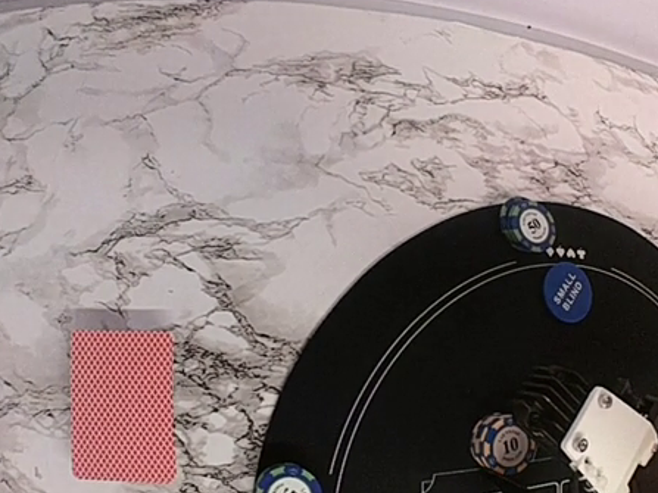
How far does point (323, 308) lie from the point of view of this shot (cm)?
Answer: 31.9 cm from the camera.
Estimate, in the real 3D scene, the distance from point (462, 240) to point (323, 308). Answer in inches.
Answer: Approximately 4.5 in.
